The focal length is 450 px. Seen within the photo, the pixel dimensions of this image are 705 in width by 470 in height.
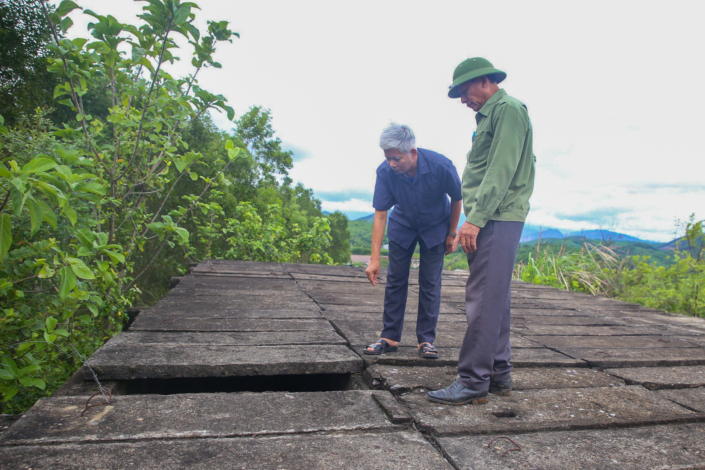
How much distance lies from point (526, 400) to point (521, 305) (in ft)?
10.4

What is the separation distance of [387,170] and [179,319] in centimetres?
183

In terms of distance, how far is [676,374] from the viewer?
2.74 m

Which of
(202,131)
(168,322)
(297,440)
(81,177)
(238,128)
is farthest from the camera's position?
(238,128)

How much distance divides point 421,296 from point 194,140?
1597 cm

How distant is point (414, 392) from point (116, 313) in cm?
321

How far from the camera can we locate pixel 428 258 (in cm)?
285

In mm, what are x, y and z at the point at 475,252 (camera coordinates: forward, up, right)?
(2205, -85, 607)

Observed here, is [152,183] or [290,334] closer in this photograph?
[290,334]

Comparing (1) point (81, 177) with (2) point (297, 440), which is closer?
(2) point (297, 440)

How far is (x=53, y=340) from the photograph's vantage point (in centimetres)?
223

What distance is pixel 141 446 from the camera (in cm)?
151

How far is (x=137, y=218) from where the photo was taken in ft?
15.1

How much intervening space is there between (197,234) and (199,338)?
6.11 metres

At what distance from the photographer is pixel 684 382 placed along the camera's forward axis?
2580 millimetres

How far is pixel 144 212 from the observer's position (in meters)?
4.79

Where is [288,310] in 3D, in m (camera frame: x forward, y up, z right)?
(3.86, -0.65, -0.55)

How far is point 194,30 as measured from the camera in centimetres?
333

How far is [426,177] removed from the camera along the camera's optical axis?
2787 millimetres

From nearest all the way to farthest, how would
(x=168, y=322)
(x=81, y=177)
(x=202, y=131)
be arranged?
(x=81, y=177) → (x=168, y=322) → (x=202, y=131)

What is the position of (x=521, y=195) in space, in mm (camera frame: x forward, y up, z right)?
(2203, 197, 837)

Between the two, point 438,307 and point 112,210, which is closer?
point 438,307

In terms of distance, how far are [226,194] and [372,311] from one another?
9975 mm
